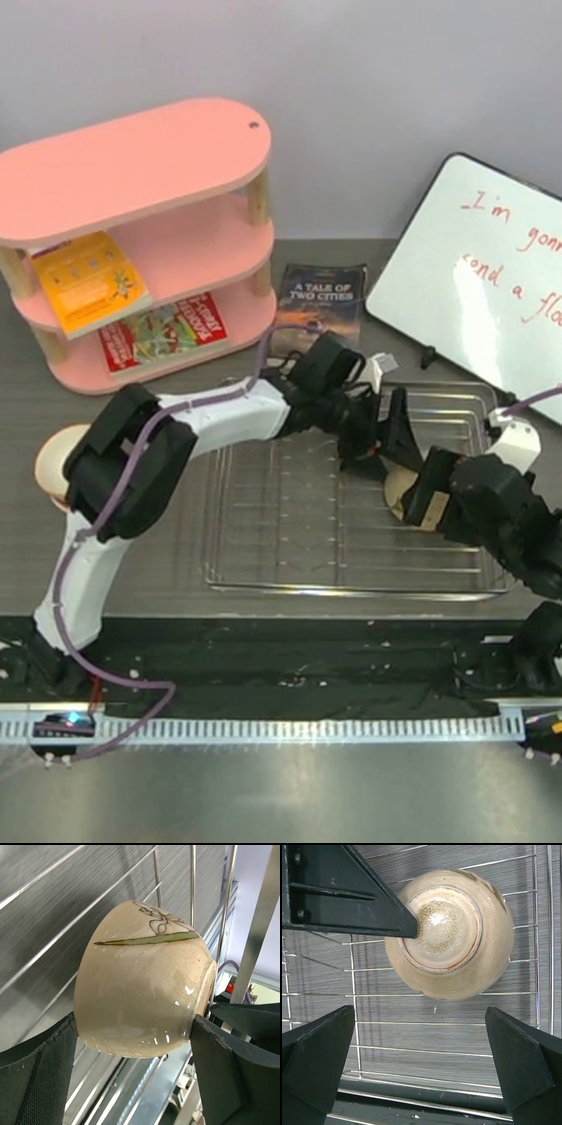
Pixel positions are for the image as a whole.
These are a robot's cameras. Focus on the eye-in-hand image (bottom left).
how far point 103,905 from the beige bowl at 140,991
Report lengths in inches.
3.6in.
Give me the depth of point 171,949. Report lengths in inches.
5.0in.
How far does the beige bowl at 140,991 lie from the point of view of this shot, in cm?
12.1cm.
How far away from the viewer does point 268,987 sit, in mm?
644mm.
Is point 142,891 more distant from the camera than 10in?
No.
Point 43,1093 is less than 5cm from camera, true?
No.
